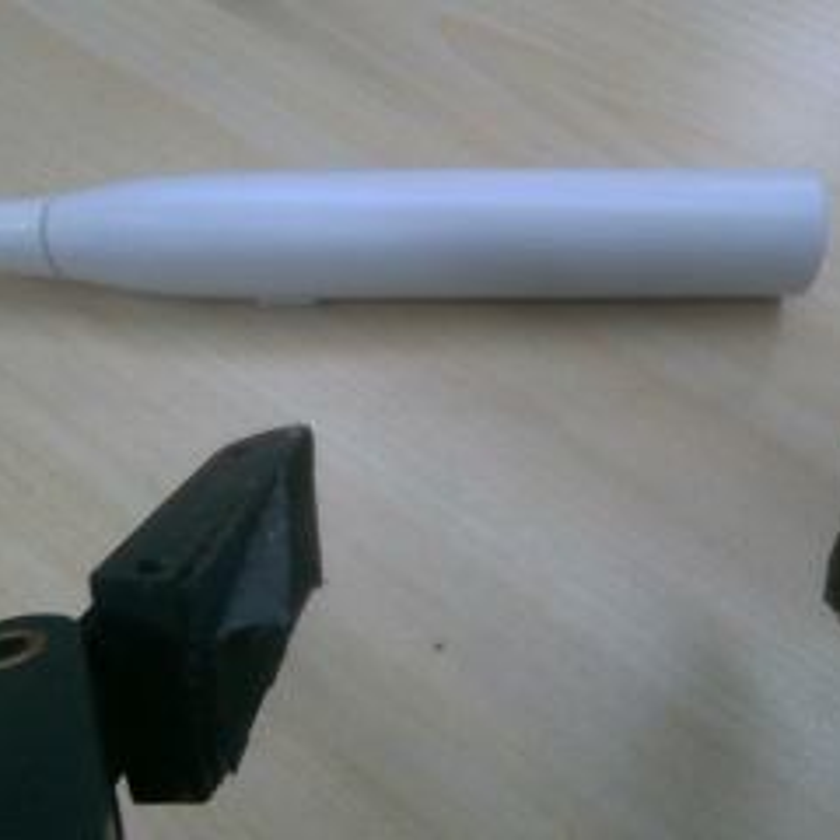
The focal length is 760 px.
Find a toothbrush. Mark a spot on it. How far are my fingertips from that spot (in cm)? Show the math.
Where the fingertips would meet: pixel (569, 464), depth: about 11.2 cm
Toothbrush: pixel (281, 236), depth: about 14.5 cm
Forward = object depth - fingertip depth = 14.5 - 11.2 = 3.3 cm
Right of the fingertips: about -5.2 cm
Down from the fingertips: about -4.2 cm
Straight-line distance = sqrt(forward^2 + right^2 + down^2) = sqrt(3.3^2 + (-5.2)^2 + (-4.2)^2) = 7.5 cm
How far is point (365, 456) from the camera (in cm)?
14.2
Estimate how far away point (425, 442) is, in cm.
14.4
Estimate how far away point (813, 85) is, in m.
0.203
